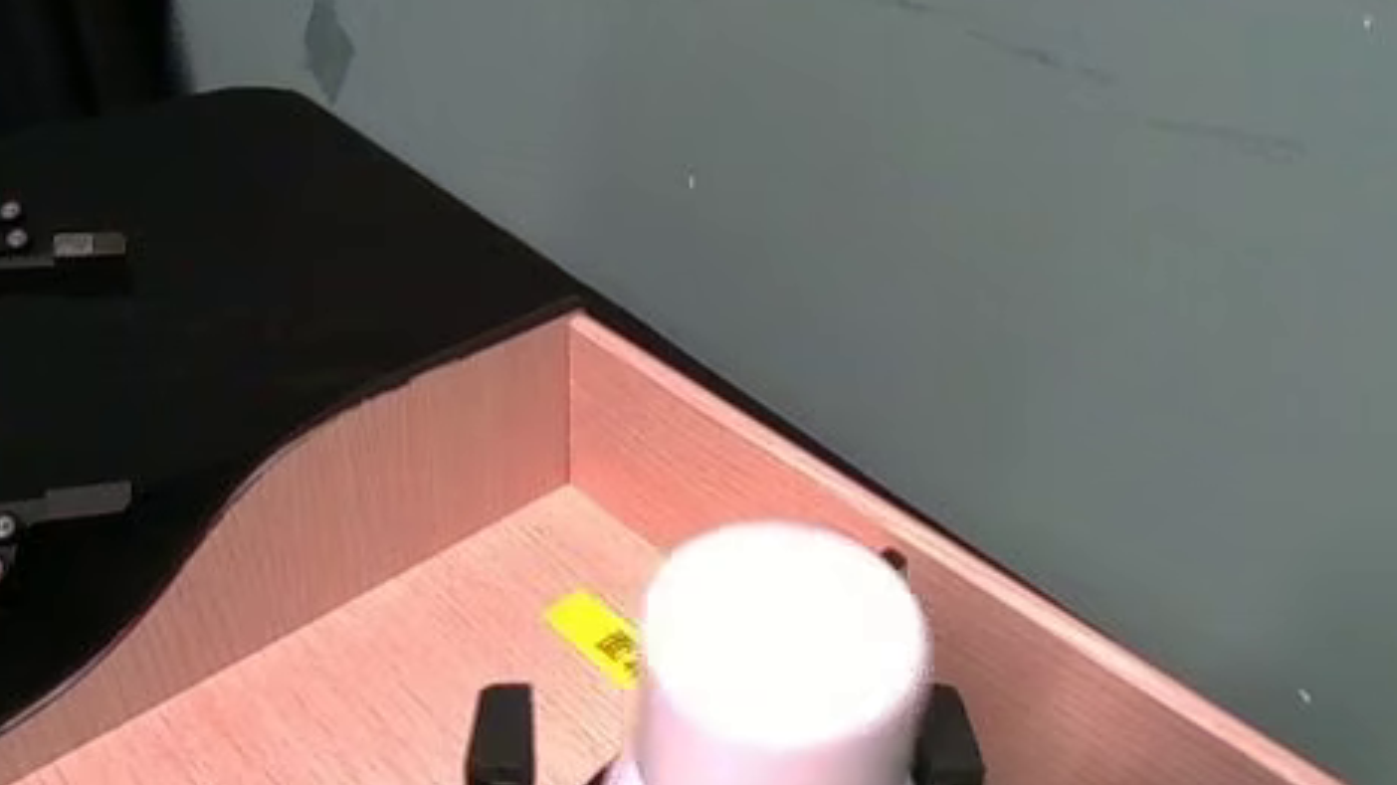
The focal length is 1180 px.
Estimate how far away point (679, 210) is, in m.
0.518
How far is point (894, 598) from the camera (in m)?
0.140
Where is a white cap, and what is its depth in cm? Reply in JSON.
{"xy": [786, 640], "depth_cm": 13.5}
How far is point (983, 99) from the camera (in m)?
0.375
